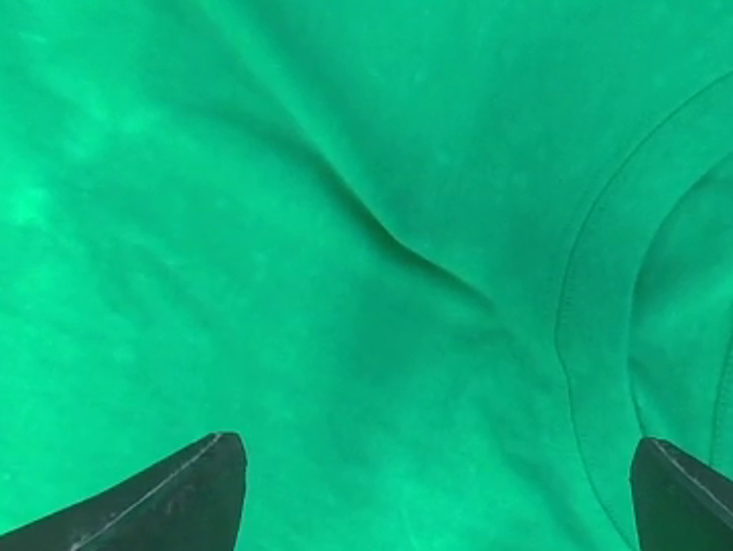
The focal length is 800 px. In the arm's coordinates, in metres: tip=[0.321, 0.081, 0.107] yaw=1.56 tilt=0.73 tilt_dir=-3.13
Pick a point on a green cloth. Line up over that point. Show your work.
Green cloth: pixel (388, 175)
Going straight down, the gripper lands at: (444, 369)
Error right in the image ≈ -0.017 m
Error up in the image ≈ 0.057 m
Image right, in the arm's axes = (cos(yaw), sin(yaw)) = (cos(1.56), sin(1.56)) = (0.011, 1.000)
Image up, in the arm's axes = (-sin(yaw), cos(yaw)) = (-1.000, 0.011)
Move = error right × image right + error up × image up = -0.017 × (0.011, 1.000) + 0.057 × (-1.000, 0.011) = (-0.057, -0.016) m
Goal = tip + move = (0.321, 0.081) + (-0.057, -0.016) = (0.264, 0.065) m
Distance to move = √((-0.057)² + (-0.016)²) = 0.059 m
Already lined up (within 0.02 m)? 0.059 ≥ 0.02, so no
